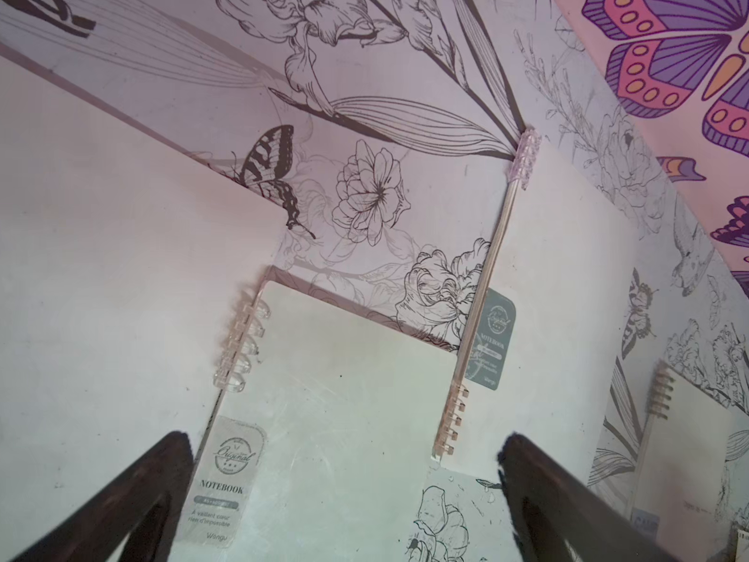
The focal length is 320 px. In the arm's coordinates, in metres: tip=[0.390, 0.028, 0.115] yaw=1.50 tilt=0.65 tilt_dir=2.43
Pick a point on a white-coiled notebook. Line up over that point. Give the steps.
White-coiled notebook: at (342, 412)
Spot straight below the gripper: (275, 369)
Error right in the image ≈ 0.042 m
Error up in the image ≈ -0.030 m
Image right, in the arm's axes = (cos(yaw), sin(yaw)) = (cos(1.50), sin(1.50)) = (0.071, 0.997)
Image up, in the arm's axes = (-sin(yaw), cos(yaw)) = (-0.997, 0.071)
Move = error right × image right + error up × image up = 0.042 × (0.071, 0.997) + (-0.030) × (-0.997, 0.071) = (0.033, 0.040) m
Goal = tip + move = (0.390, 0.028) + (0.033, 0.040) = (0.423, 0.068) m
Length of the move = √(0.033² + 0.040²) = 0.052 m
Lined up before moving (within 0.02 m)? 0.052 ≥ 0.02, so no
